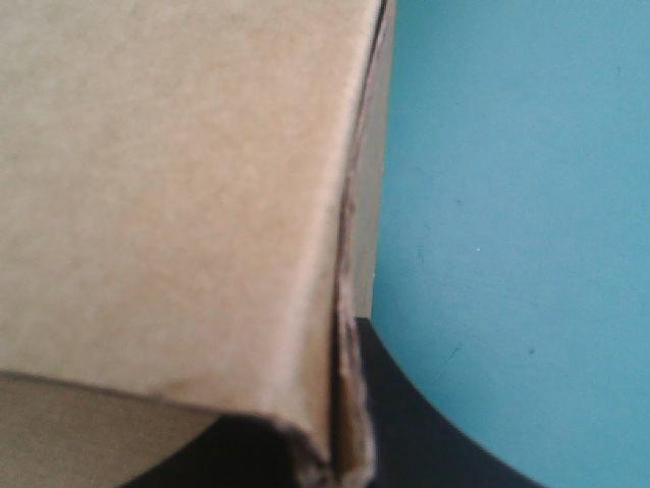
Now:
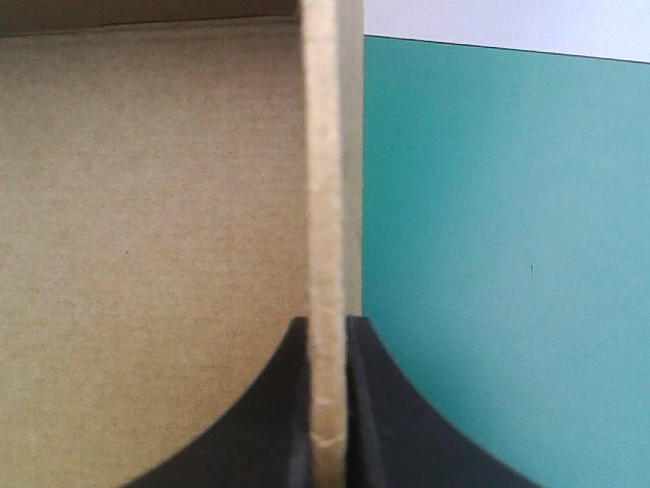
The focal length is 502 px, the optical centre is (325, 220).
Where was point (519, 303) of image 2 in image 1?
[596, 117]
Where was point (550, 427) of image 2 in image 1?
[624, 272]
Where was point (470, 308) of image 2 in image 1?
[529, 121]
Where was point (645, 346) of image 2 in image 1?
out of view
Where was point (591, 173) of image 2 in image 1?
out of view
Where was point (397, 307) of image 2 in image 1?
[428, 116]
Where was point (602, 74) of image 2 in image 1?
out of view
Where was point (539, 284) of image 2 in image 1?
[626, 94]
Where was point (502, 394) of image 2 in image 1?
[564, 231]
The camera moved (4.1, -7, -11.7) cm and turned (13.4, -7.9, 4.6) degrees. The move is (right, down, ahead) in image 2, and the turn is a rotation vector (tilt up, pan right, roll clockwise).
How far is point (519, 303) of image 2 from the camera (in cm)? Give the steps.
Match in image 1: (596, 117)
Lens distortion: small
Without the rotation = (596, 117) rotated by (-13.4, 7.9, -4.6) degrees = (679, 207)
Parallax in x = 679 − 519 = 160 px
Pixels from centre = 679 − 325 = 354 px
Depth = (focal length × move right − pixels from centre × move ahead) ÷ parallax = (502 × 4.1 − 354 × (-11.7)) ÷ 160 = (2058.2 − (-4141.8)) ÷ 160 = 6200 ÷ 160 = 38.8 cm
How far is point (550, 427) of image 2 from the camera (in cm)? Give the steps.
Match in image 1: (624, 272)
Lens distortion: small
Without the rotation = (624, 272) rotated by (-13.4, 7.9, -4.6) degrees = (755, 376)
Parallax in x = 755 − 550 = 205 px
Pixels from centre = 755 − 325 = 430 px
Depth = (focal length × move right − pixels from centre × move ahead) ÷ parallax = (502 × 4.1 − 430 × (-11.7)) ÷ 205 = (2058.2 − (-5031)) ÷ 205 = 7089.2 ÷ 205 = 34.6 cm
